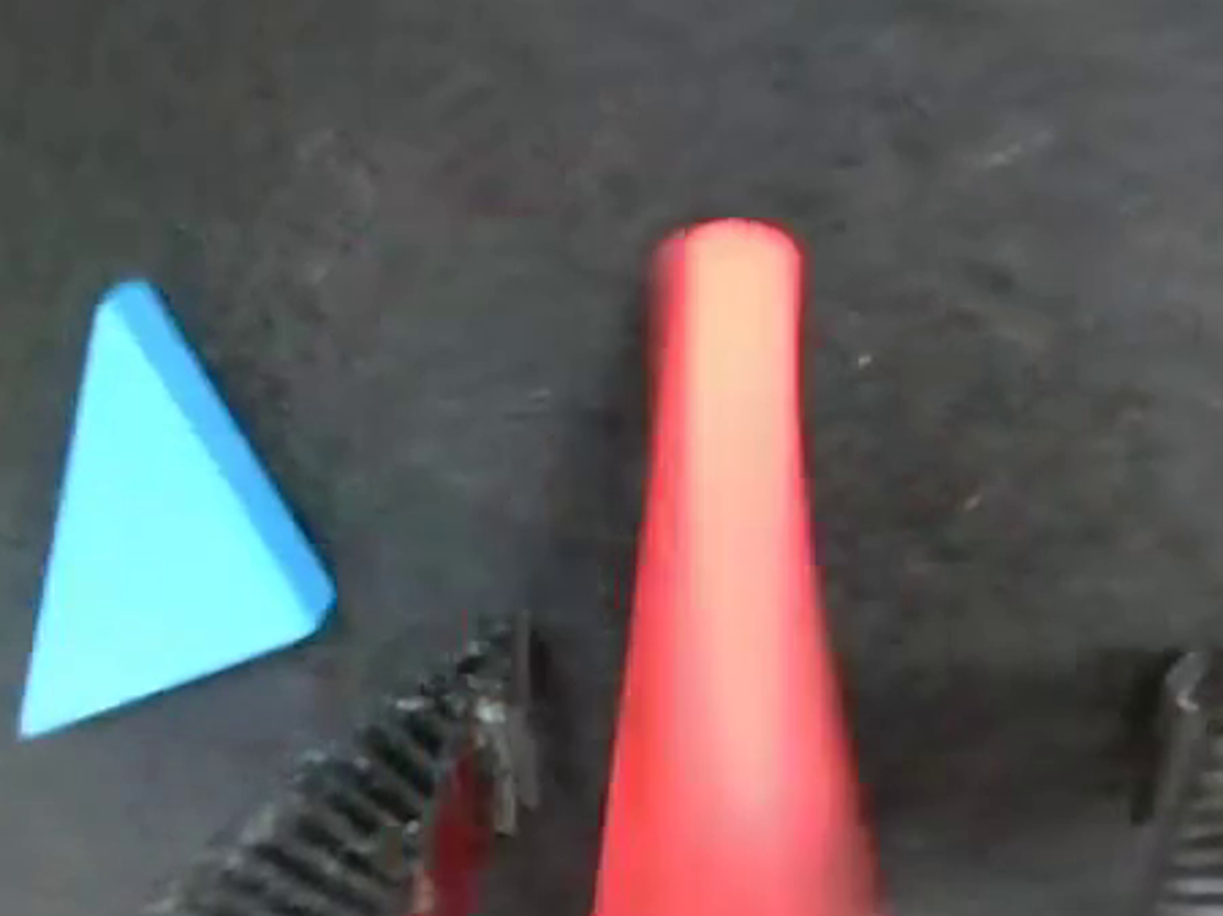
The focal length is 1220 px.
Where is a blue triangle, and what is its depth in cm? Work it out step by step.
Location: (153, 534)
Edge pixels: (58, 505), (317, 553)
Apparent size = √((317 − 58)² + (553 − 505)²) = 263 px
True size ≈ 2.6 cm
Depth = focal length × true size / apparent size = 1220 × 2.6 / 263 = 12.1 cm
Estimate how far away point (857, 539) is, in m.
0.11
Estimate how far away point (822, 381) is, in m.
0.10
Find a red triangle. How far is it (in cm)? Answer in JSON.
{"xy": [727, 716], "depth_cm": 10.8}
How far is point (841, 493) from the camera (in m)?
0.11
